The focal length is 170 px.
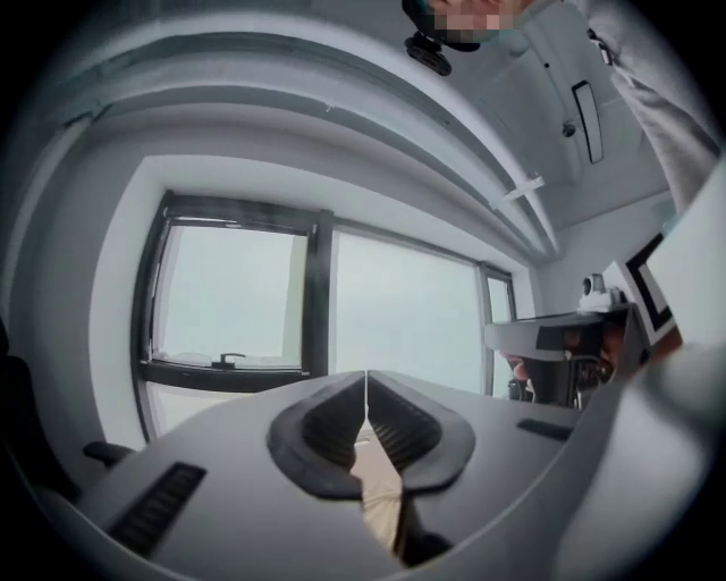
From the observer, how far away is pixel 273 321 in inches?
31.26

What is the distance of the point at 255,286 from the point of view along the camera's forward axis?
77.7 cm

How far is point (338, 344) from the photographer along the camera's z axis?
0.911m

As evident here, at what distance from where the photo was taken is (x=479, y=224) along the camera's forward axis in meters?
1.201

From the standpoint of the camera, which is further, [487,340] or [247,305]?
[247,305]

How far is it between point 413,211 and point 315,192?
0.534 m

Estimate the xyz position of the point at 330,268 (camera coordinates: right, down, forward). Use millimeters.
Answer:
(-169, -111, 860)

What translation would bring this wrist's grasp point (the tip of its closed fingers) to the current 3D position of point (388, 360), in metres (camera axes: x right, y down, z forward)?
(0.148, 0.389, 0.908)

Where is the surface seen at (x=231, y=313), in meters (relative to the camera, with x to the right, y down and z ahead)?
(-0.645, 0.117, 0.709)

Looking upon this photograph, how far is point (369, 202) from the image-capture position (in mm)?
827

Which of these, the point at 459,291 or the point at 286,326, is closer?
the point at 286,326

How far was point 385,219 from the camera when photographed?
983 mm

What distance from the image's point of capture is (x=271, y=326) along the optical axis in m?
0.785

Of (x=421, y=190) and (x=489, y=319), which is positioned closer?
(x=421, y=190)

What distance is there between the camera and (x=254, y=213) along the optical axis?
0.756 meters

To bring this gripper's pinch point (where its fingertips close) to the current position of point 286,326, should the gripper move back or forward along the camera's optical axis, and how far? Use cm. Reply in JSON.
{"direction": "forward", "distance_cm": 70.5}

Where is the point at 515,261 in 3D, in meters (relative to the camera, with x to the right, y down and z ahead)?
(1.725, -0.324, 1.543)

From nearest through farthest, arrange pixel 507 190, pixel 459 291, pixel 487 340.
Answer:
pixel 487 340 < pixel 507 190 < pixel 459 291

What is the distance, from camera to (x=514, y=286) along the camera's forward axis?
1.945 metres

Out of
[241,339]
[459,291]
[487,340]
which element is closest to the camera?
[487,340]

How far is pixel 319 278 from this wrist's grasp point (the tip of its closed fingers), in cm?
76.0

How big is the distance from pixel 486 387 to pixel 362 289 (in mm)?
1707

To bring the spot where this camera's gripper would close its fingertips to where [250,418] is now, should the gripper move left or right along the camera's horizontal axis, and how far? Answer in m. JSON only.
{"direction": "left", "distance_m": 0.054}

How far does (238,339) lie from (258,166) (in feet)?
2.603

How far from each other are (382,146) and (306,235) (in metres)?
0.613

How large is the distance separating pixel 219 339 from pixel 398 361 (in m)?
1.029

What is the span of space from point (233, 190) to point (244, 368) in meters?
0.874
